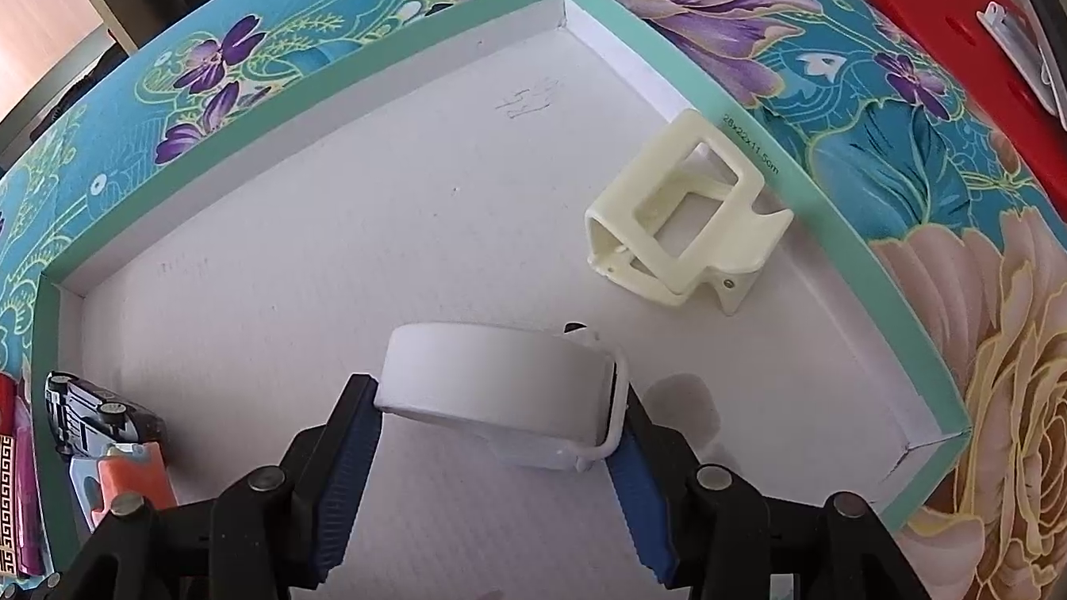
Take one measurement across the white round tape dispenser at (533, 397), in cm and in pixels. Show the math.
True size: about 5.2 cm
Endpoints: (376, 391), (627, 402)
Apparent size = sqrt((627 - 376)^2 + (402 - 391)^2) = 251 px
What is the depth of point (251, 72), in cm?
23.4
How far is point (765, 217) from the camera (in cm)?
12.0
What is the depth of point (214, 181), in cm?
18.8
